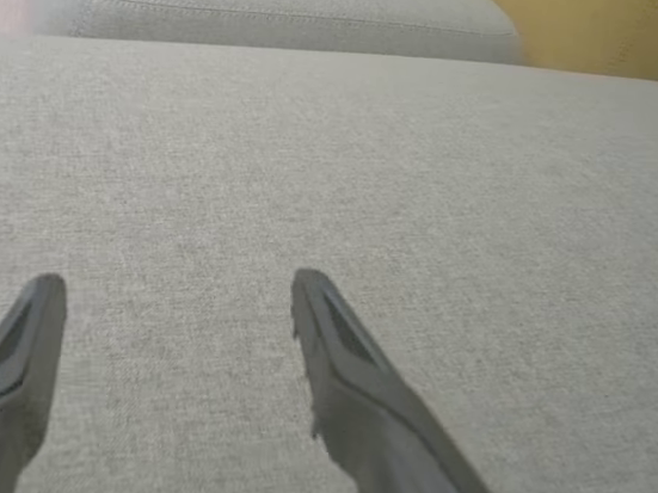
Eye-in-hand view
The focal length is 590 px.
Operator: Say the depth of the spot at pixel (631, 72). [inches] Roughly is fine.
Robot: 30
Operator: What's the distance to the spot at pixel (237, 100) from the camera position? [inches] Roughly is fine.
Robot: 12
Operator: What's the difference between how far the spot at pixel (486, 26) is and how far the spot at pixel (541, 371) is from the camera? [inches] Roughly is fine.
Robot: 20
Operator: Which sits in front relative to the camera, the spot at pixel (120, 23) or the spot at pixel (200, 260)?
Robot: spot at pixel (200, 260)
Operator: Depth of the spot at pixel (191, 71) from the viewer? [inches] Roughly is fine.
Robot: 13
